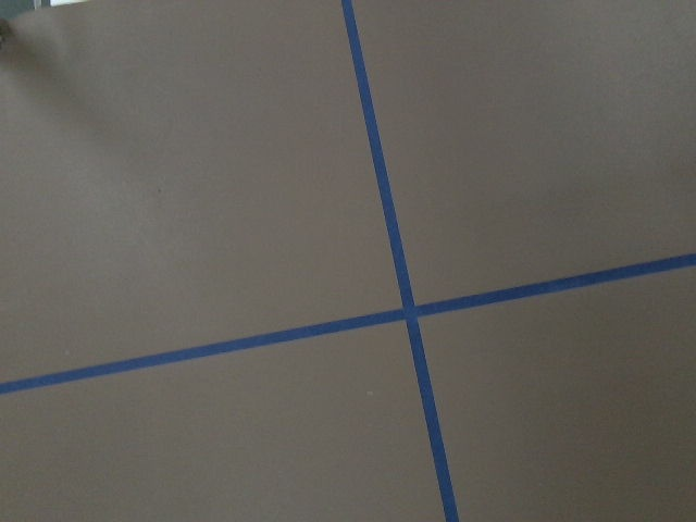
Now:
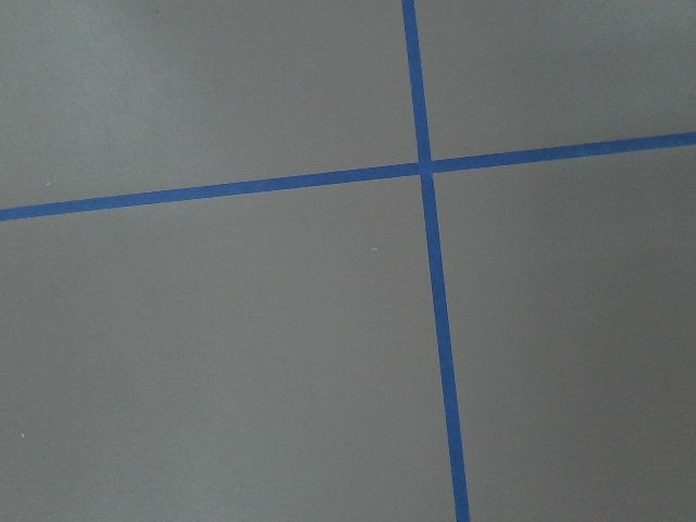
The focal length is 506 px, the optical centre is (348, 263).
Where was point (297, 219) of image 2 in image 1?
[295, 370]
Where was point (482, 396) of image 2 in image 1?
out of view
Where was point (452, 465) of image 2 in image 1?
out of view
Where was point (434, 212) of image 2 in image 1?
[422, 355]
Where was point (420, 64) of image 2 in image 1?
[396, 217]
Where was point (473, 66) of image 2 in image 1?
[445, 215]
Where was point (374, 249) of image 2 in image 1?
[369, 394]
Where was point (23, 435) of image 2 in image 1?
out of view
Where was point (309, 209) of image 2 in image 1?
[306, 360]
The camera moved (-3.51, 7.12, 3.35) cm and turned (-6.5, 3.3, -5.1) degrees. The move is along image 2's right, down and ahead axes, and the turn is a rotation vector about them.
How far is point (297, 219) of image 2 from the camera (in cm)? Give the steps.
In image 1: (295, 370)
Lens distortion: small
Corrected for the turn = (295, 370) rotated by (6.5, -3.3, 5.1) degrees = (260, 306)
Disparity in y = 306 - 219 = 87 px
Pixels from centre = 306 - 263 = 43 px
Depth = (focal length * move down - pixels from centre * move ahead) / disparity = (506 * 7.12 - 43 * 3.35) / 87 = (3602.72 - 144.05) / 87 = 3458.67 / 87 = 39.8 cm
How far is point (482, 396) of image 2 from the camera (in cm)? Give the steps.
In image 1: out of view, so can't triangulate
Estimated depth ~ 37.5 cm
